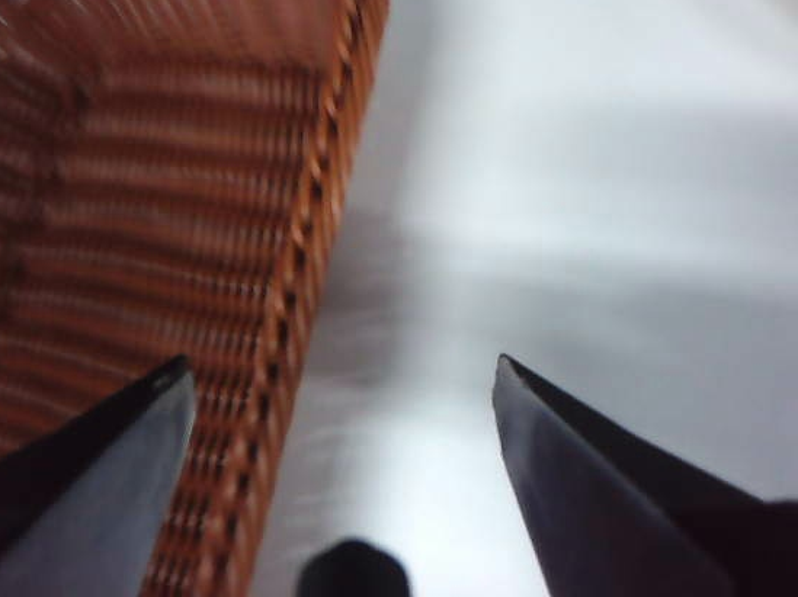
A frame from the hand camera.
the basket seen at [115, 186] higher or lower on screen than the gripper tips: higher
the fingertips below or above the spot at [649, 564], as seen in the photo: above
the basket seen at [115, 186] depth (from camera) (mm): 294
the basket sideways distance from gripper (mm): 102 to the left
